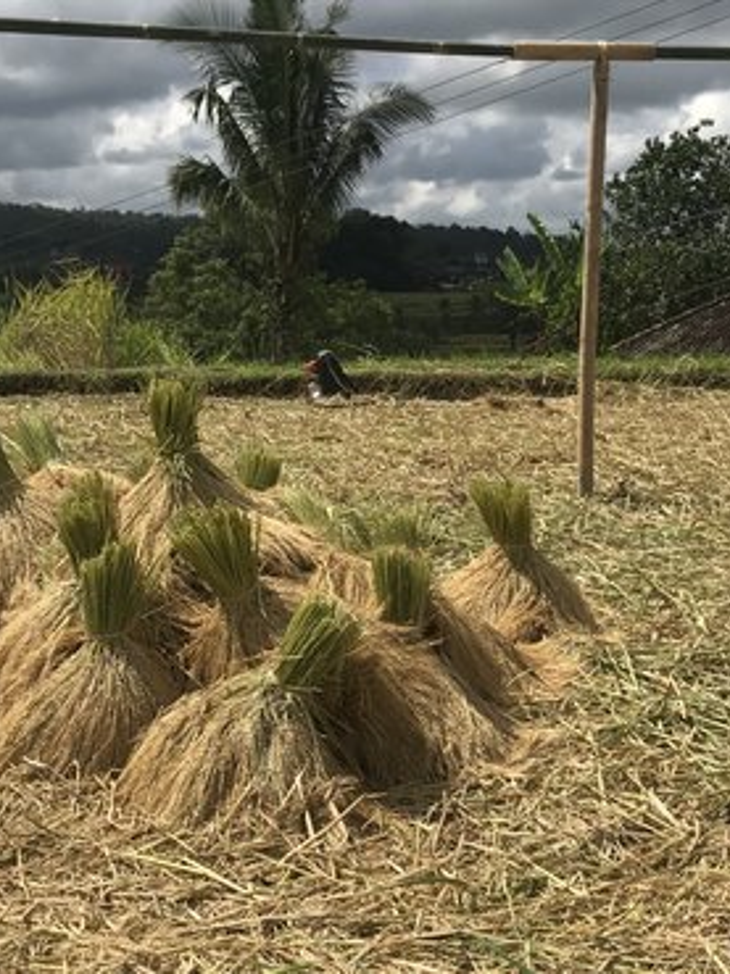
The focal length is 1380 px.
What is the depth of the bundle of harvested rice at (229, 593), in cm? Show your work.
Edges: (218, 505), (232, 674)
True size ~ 36.0 cm
Size in the image = sqrt((232 - 218)**2 + (674 - 505)**2) = 170 px
Depth = focal length * true size / size in the image = 1380 * 36.0 / 170 = 292.2 cm
